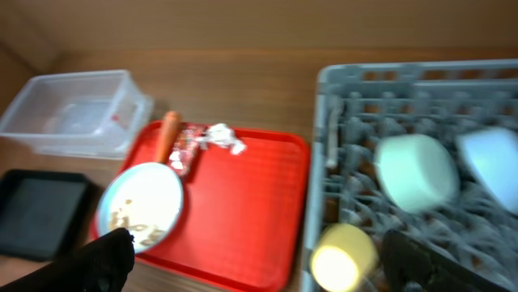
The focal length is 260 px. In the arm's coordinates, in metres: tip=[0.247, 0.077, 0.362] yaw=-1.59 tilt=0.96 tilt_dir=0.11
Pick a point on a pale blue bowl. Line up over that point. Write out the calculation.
Pale blue bowl: pixel (490, 158)
Going straight down, the gripper lands at: (302, 283)
Offset right in the picture ≈ 0.256 m
Offset up in the picture ≈ 0.136 m
Picture right, in the arm's axes = (cos(yaw), sin(yaw)) = (cos(-1.59), sin(-1.59)) = (-0.019, -1.000)
Picture up, in the arm's axes = (-sin(yaw), cos(yaw)) = (1.000, -0.019)
Move = offset right × picture right + offset up × picture up = 0.256 × (-0.019, -1.000) + 0.136 × (1.000, -0.019) = (0.131, -0.259) m
New position = tip + move = (0.247, 0.077) + (0.131, -0.259) = (0.378, -0.182) m
Length of the move = √(0.131² + (-0.259)²) = 0.290 m
Lined up to begin with (within 0.02 m)? 0.290 ≥ 0.02, so no
